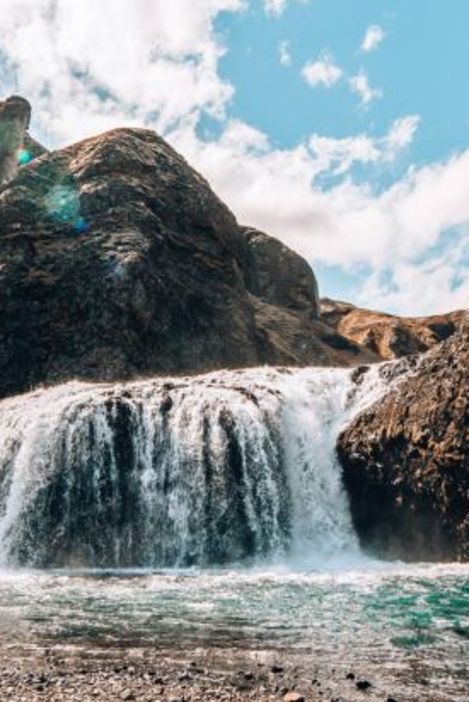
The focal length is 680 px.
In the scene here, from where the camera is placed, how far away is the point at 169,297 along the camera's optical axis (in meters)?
51.2

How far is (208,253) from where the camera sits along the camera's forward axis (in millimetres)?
58084

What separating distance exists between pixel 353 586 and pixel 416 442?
649 centimetres

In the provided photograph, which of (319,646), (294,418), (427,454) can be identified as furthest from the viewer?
(294,418)

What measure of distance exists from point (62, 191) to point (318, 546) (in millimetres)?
40105

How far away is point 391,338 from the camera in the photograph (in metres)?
80.7

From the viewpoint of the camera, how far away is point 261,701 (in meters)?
8.46

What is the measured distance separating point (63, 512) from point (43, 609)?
34.6ft

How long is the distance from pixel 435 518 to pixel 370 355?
5408 centimetres

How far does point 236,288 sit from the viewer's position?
191 ft

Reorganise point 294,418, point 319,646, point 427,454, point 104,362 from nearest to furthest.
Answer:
point 319,646
point 427,454
point 294,418
point 104,362

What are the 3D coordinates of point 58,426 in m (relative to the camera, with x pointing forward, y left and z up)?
(26.79, 7.18, -2.94)

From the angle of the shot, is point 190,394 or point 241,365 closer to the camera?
point 190,394

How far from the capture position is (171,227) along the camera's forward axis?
56.2 m

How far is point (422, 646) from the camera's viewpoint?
1172 centimetres

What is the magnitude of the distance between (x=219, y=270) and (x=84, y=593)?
139 feet

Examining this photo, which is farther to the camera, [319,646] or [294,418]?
[294,418]

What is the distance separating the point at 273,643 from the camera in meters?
11.8

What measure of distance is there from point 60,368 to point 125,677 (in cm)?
3829

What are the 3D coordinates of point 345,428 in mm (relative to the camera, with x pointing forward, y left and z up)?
(26515, -3958, -2787)

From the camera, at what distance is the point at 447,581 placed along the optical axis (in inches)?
741

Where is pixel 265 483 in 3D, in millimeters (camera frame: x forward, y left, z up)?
(25576, -921, -4716)

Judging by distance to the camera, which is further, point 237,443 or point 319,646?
point 237,443
